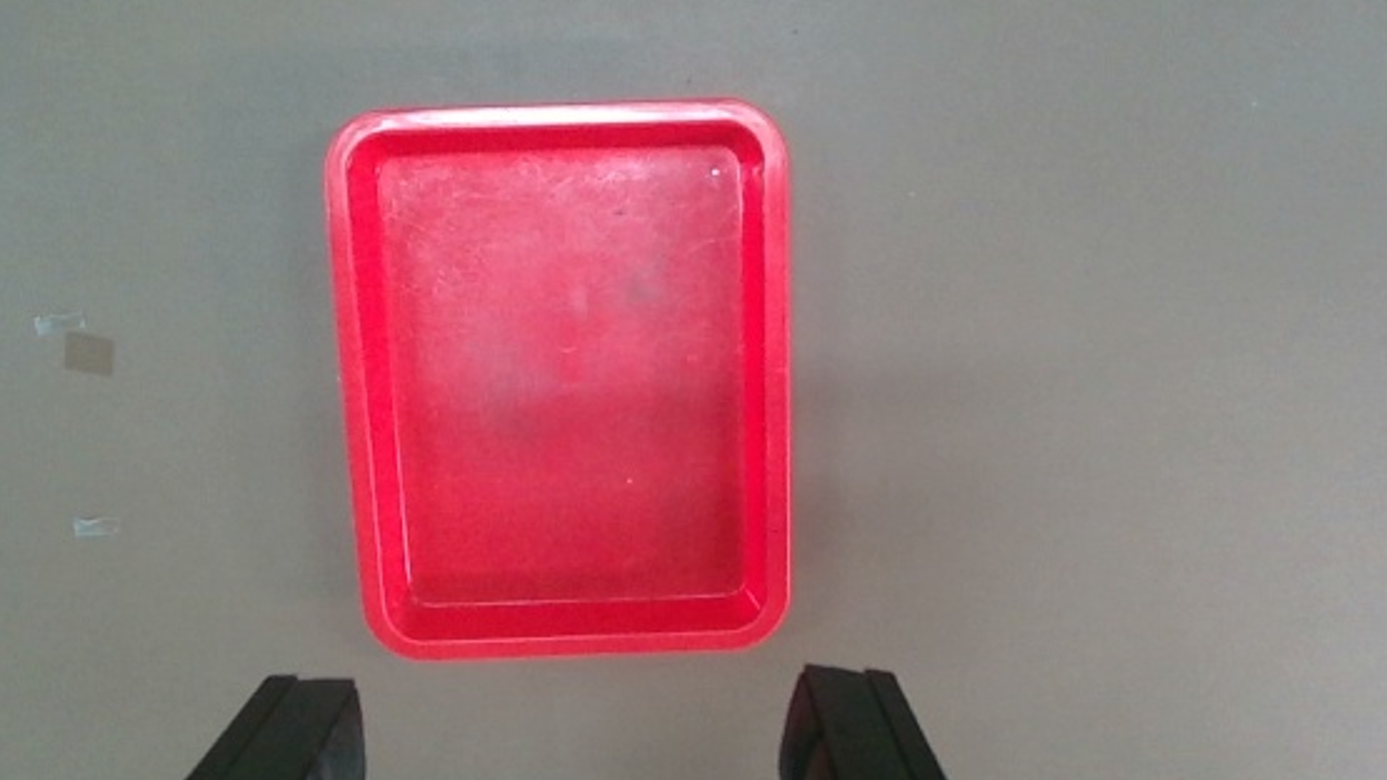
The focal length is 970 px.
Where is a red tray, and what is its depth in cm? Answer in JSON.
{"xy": [563, 276], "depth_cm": 58.9}
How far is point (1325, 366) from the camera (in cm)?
60.4
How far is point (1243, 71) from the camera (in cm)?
57.0
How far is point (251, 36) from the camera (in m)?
0.562
